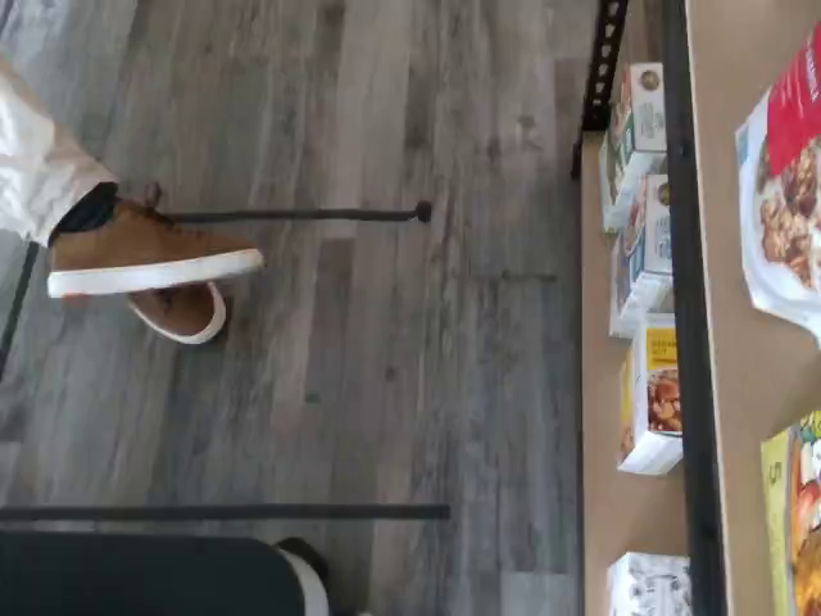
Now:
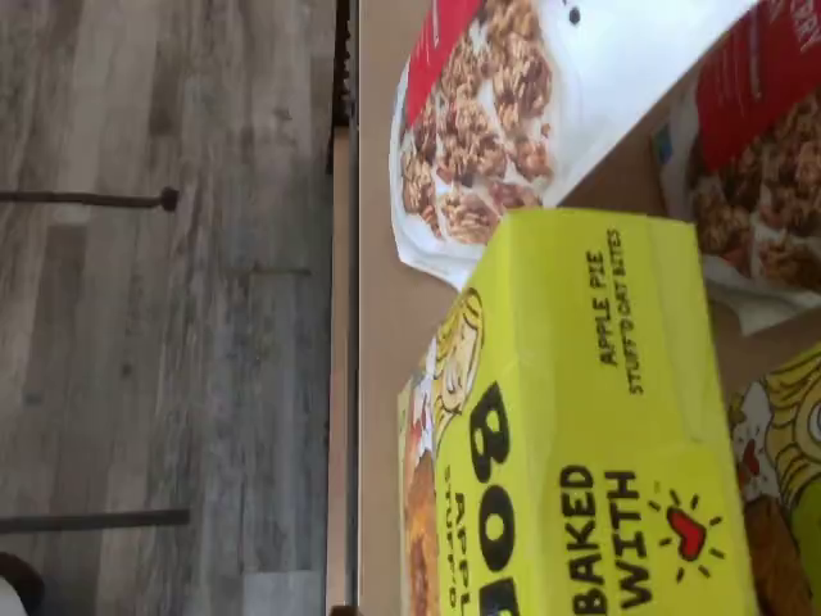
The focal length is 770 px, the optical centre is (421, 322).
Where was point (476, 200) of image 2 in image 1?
out of view
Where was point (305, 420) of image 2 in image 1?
[556, 425]
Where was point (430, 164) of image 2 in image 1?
[806, 217]
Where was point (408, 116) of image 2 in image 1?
[771, 164]
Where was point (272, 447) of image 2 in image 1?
[525, 450]
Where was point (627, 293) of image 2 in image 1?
out of view
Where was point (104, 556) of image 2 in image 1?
[376, 543]
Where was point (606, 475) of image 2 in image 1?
out of view
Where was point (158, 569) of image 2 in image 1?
[423, 559]
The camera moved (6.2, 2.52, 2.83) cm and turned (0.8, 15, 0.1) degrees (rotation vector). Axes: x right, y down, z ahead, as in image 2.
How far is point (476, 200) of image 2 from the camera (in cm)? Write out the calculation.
Match in image 1: out of view, so can't triangulate
Depth ~ 28.4 cm
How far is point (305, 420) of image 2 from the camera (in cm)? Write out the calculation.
Match in image 1: (556, 425)
Lens distortion: small
Corrected for the turn = (556, 425) rotated by (-0.8, -15, -0.1) degrees = (353, 435)
Shift in x = 353 - 305 = 48 px
Pixels from centre = 353 - 421 = -68 px
Depth = (focal length * move right - pixels from centre * move ahead) / shift = (770 * 6.2 - (-68) * 2.83) / 48 = (4774 - (-192.44)) / 48 = 4966.44 / 48 = 103.5 cm
